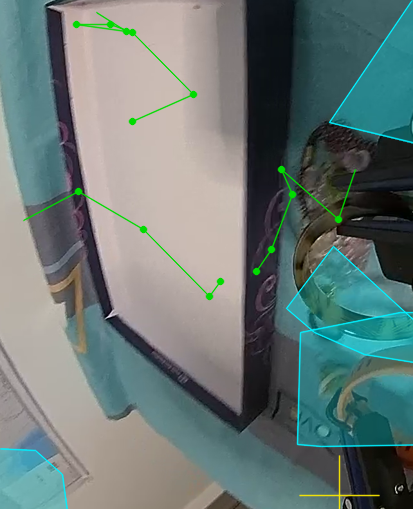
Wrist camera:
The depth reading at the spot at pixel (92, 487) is 0.77 meters.
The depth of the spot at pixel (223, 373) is 0.32 meters.
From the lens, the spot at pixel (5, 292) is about 0.43 meters away.
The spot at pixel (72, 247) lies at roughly 0.45 meters from the camera.
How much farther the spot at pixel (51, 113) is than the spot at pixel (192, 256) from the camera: 0.08 meters.
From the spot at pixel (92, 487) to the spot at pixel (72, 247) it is 0.64 meters.
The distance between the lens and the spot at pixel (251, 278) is 0.20 meters.
